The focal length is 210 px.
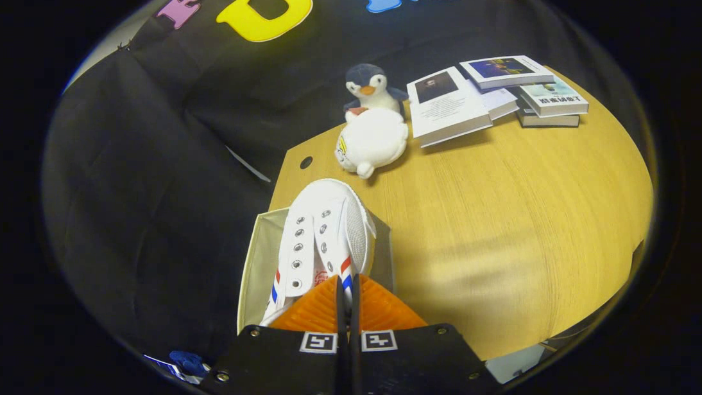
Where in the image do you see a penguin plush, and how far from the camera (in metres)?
[369,88], 0.442 metres

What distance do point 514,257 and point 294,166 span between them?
2.391ft

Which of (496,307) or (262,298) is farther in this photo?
(262,298)

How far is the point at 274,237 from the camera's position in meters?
0.365

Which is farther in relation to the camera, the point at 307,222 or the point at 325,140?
the point at 325,140

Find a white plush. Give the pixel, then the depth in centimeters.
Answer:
(373, 140), 43.5 centimeters

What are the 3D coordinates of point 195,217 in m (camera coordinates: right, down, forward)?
(-0.637, 0.097, 0.691)

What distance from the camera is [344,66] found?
1.927 feet

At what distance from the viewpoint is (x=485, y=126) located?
0.333m

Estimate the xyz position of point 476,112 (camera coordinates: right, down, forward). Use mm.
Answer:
(244, -188, 324)

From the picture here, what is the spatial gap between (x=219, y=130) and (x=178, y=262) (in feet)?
2.279

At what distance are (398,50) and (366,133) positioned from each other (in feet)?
1.376

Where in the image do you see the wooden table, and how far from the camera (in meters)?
(508, 212), 0.288 meters

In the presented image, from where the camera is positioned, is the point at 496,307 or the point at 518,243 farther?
the point at 518,243

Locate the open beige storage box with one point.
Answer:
(252, 270)

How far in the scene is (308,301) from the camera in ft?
0.341

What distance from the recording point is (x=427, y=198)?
1.304ft

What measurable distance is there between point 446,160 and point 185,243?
93.5 cm

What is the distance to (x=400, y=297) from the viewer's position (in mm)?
320

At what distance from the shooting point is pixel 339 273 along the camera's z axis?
0.134m

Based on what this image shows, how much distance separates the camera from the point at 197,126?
2.369 feet
